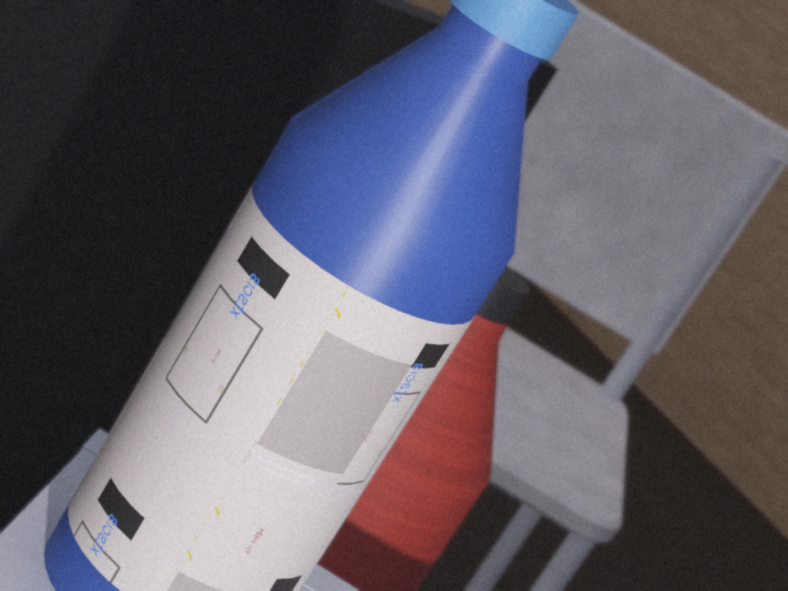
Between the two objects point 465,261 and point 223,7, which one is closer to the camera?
point 465,261

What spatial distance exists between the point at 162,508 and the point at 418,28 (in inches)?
19.85

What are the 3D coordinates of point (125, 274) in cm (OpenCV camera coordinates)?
(-13.3, -1.0, 92.8)

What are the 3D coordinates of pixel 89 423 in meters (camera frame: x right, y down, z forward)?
(-0.158, 0.067, 0.978)

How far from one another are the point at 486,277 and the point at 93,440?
17.0cm

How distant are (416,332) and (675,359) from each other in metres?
3.576

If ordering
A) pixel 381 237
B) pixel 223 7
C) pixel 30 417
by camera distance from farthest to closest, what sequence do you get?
1. pixel 30 417
2. pixel 223 7
3. pixel 381 237

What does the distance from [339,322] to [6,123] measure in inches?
16.28

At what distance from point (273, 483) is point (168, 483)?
27 mm

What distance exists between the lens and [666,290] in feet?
7.505

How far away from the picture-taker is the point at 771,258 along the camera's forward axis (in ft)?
12.668

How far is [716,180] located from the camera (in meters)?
2.241

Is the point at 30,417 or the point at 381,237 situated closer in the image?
the point at 381,237

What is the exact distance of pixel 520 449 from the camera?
2010mm

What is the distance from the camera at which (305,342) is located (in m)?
0.461

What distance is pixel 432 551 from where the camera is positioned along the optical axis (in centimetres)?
78.3

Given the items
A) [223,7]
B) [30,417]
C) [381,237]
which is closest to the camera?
[381,237]

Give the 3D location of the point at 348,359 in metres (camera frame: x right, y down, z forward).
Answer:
(-0.011, 0.016, 0.462)

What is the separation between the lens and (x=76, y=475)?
0.559 metres

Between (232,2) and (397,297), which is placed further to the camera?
(232,2)

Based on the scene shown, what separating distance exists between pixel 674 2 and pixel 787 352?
867 mm

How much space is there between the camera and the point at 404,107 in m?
0.455

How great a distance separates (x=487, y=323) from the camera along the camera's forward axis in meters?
0.762
